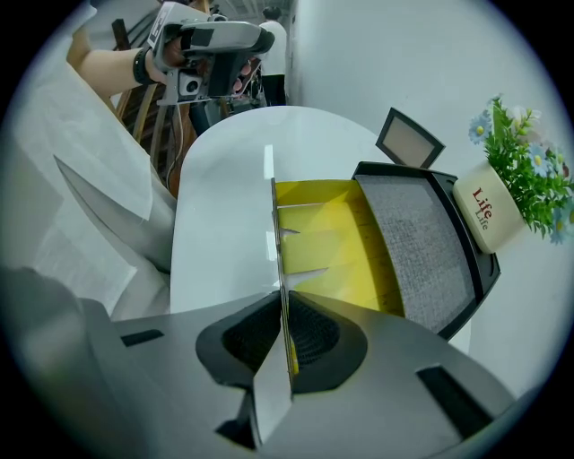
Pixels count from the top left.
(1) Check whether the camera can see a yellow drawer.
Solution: Yes
